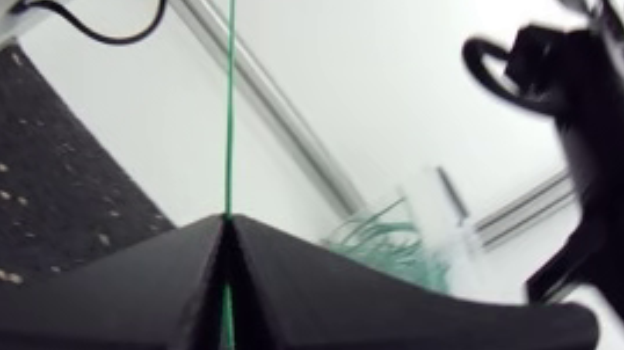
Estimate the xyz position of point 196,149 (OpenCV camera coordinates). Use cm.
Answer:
(-11.4, -2.4, 51.4)

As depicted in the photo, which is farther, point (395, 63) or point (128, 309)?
point (395, 63)

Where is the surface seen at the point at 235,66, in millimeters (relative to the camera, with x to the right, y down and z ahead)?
(-103, -148, 701)

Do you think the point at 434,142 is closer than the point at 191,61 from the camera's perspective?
No

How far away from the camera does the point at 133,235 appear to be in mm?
342

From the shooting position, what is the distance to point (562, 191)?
842 mm

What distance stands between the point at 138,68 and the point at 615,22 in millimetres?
413

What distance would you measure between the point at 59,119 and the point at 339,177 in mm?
531

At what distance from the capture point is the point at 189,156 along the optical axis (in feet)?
1.615

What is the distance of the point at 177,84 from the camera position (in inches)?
21.56

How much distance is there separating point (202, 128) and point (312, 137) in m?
0.252

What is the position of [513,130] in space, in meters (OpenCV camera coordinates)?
(0.329, -0.061, 0.814)

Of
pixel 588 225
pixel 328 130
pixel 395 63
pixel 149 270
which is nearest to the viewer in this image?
pixel 149 270

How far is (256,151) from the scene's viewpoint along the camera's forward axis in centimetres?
65.7

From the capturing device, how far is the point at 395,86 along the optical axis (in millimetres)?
764

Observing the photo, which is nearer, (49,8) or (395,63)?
(49,8)

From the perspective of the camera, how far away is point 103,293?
0.178 ft

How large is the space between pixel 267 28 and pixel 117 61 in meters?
0.298

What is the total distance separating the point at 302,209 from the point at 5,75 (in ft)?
1.517

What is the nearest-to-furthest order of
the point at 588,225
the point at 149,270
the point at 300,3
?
the point at 149,270 < the point at 588,225 < the point at 300,3

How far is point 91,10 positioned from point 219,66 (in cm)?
24.9

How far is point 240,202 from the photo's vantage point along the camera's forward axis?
1.766ft

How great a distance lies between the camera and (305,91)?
2.498 feet
